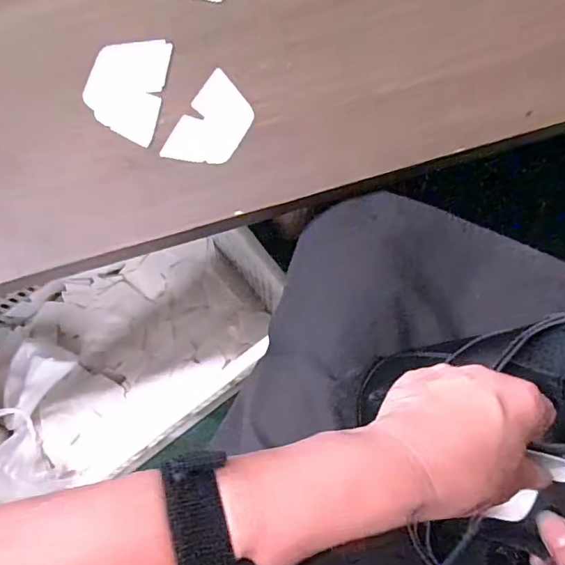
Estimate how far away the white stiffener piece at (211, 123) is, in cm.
39.7
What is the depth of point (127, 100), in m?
0.399
